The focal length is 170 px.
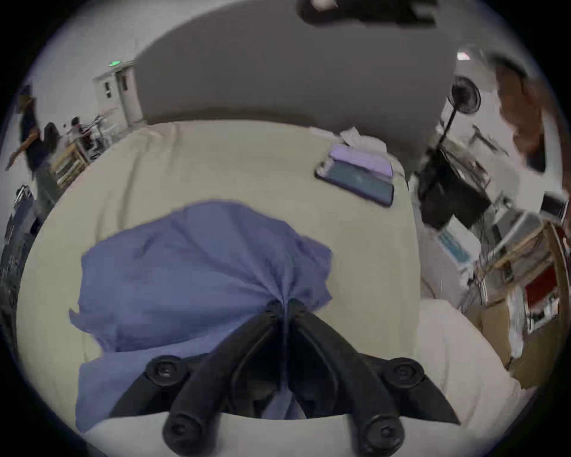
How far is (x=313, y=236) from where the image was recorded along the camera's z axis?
236mm

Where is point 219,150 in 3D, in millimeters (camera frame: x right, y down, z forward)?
(-159, -190, 363)

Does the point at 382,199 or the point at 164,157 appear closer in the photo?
the point at 382,199

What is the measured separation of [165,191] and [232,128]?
1.033ft

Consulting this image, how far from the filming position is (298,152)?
0.36m

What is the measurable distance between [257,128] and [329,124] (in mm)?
216

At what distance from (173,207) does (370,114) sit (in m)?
0.53

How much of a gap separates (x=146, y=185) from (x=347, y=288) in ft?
1.41

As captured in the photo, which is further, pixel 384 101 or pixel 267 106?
pixel 267 106

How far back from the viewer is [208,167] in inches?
12.48

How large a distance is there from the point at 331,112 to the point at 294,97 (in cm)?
11.9

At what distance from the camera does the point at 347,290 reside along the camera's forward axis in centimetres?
20.0

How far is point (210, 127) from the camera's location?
0.47 m

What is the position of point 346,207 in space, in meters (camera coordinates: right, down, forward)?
(0.102, -0.035, 0.268)

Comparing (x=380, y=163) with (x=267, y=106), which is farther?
(x=267, y=106)

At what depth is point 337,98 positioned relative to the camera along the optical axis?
1.211 feet

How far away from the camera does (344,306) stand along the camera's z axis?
0.19 metres

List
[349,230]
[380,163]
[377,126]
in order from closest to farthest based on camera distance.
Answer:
[349,230] < [380,163] < [377,126]

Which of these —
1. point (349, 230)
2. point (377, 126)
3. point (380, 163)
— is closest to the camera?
point (349, 230)

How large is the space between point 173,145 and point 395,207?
601 millimetres

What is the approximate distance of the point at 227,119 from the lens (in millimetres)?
520

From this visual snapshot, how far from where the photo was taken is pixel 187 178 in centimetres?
29.4

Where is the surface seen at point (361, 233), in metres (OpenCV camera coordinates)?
(0.117, 0.007, 0.244)
